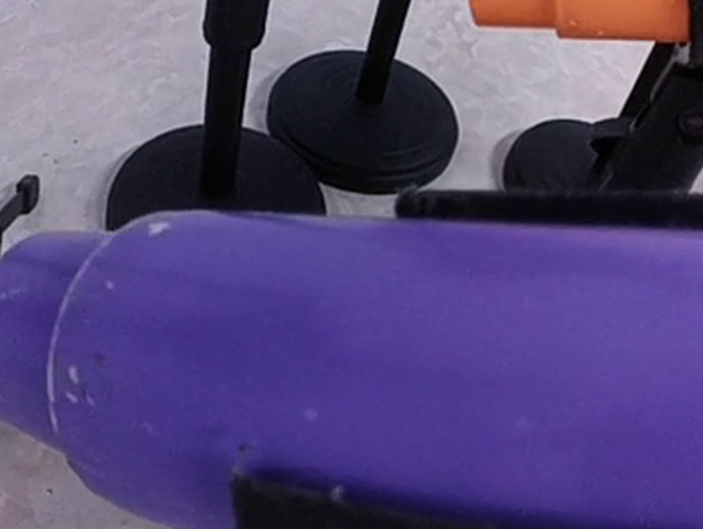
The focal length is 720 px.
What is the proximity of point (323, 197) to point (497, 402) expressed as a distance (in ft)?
1.006

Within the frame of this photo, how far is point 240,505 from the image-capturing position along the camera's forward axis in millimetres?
69

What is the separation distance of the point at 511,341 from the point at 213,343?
0.033 metres

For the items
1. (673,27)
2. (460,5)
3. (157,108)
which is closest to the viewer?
(673,27)

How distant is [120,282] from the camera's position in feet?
0.289

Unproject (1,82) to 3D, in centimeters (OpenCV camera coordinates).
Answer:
(-21.4, -10.6, 38.9)

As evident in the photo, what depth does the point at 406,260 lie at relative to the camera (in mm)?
73

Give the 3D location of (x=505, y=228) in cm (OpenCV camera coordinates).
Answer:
(1.6, -0.4, 7.4)

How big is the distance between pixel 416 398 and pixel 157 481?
0.037 metres

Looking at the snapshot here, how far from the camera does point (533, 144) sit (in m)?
0.414

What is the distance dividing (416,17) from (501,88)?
0.297 ft

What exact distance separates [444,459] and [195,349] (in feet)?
0.103

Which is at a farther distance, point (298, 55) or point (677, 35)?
point (298, 55)

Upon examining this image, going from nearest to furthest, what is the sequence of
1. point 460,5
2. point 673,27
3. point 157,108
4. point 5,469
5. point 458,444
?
point 458,444 < point 673,27 < point 5,469 < point 157,108 < point 460,5

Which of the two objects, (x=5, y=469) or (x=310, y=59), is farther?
(x=310, y=59)

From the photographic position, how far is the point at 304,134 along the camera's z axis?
1.257 feet

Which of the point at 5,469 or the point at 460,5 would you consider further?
the point at 460,5

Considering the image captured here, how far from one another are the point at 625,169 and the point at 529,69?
0.329 m

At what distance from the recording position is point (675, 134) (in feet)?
0.563

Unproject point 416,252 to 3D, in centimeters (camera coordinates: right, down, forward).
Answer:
(0.7, -0.1, 7.3)

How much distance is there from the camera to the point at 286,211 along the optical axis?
34.9 centimetres

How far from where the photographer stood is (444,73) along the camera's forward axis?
18.33 inches

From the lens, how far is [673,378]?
0.175 feet
